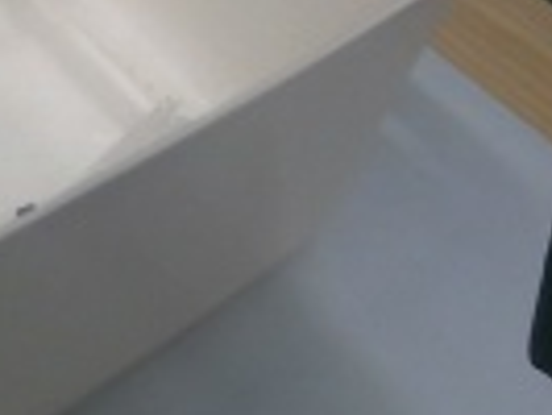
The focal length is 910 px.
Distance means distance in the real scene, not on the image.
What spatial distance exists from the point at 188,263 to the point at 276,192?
1.19 inches

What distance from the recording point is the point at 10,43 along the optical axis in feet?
1.181

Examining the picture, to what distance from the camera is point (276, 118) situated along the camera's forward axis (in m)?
0.199

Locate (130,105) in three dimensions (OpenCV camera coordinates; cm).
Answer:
(-5.8, -4.1, 35.7)

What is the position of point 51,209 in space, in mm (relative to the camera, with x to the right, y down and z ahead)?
(-39, 1, 154)

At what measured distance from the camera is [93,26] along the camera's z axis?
37.1cm

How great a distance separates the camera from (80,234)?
172mm

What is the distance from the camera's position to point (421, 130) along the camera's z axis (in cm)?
38.9

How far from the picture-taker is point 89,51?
367 mm

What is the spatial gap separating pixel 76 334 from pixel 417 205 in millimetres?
178

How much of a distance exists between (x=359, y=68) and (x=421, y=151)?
17.3 centimetres

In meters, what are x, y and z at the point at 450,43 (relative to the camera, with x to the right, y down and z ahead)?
(0.079, -0.078, 0.454)

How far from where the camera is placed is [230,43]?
340mm

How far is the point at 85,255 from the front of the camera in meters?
0.184

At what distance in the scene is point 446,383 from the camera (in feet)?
1.070
